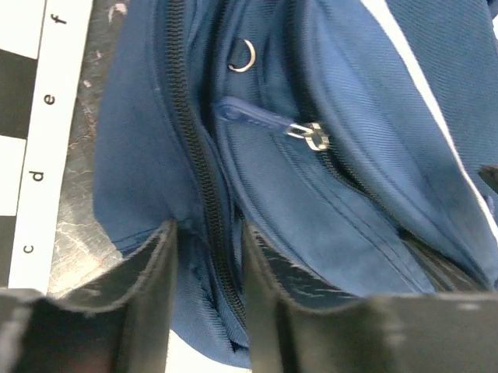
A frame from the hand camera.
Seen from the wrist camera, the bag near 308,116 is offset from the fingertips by 4.3 centimeters to the right.
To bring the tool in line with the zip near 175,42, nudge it left.
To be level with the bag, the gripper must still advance 3.6 centimeters.
